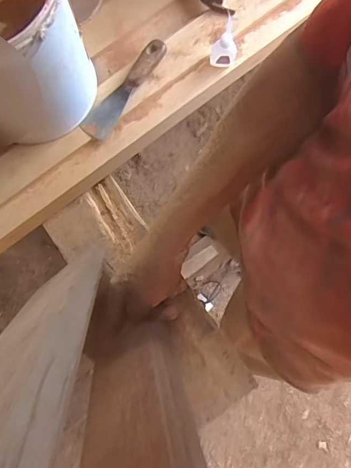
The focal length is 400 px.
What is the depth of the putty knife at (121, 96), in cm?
57.0
